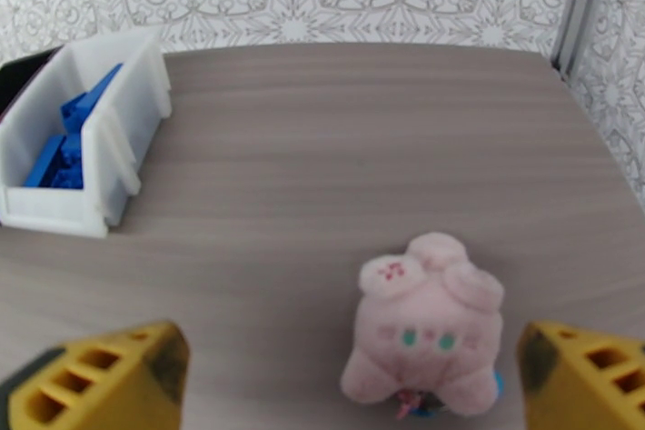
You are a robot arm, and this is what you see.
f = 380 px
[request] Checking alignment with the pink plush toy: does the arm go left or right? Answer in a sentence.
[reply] Relative to the end effector, the pink plush toy falls on the right.
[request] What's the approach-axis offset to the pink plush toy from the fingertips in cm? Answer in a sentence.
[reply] The approach-axis offset between the TCP and the pink plush toy is 4.2 centimetres.
